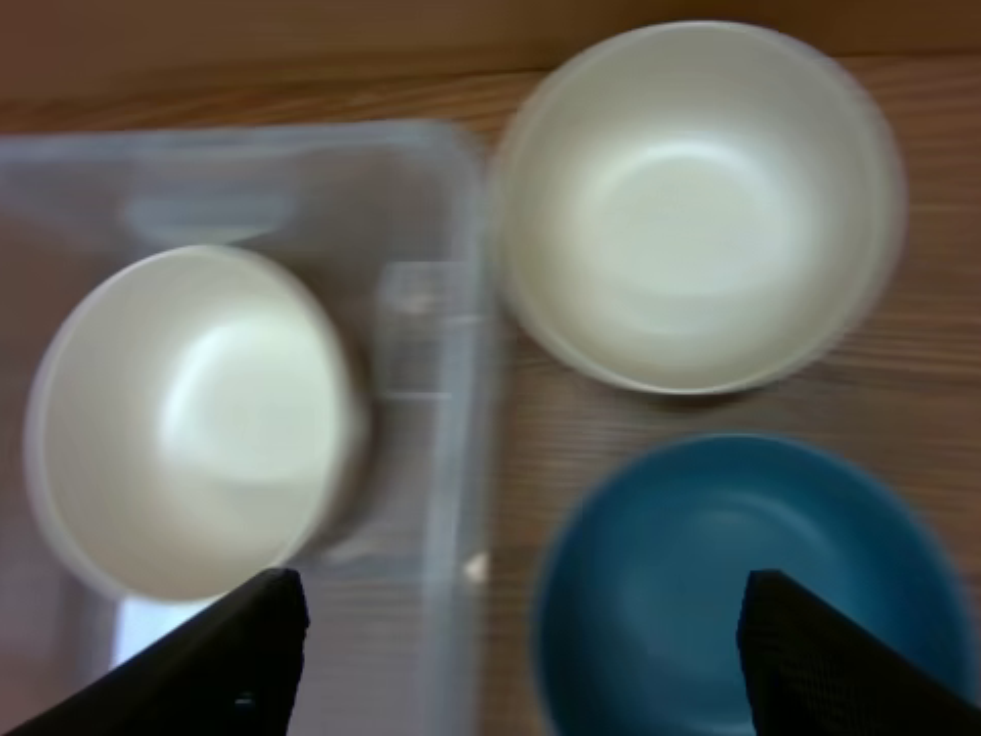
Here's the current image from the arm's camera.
offset fingertips→the container @ <11, 217>, gripper frame, all three axes
No need to be exact. Tell me briefly.
Answer: Roughly 23 cm to the left, 1 cm up and 23 cm forward.
Need the left-right offset of the blue bowl @ <732, 503> wrt the fingertips. No need to be exact. Tell me briefly.
Answer: 11 cm to the right, more or less.
What is the projected distance from the fingertips to the blue bowl @ <732, 503> along the approach direction? No need to be exact. Tell me briefly.
Answer: 20 cm forward.
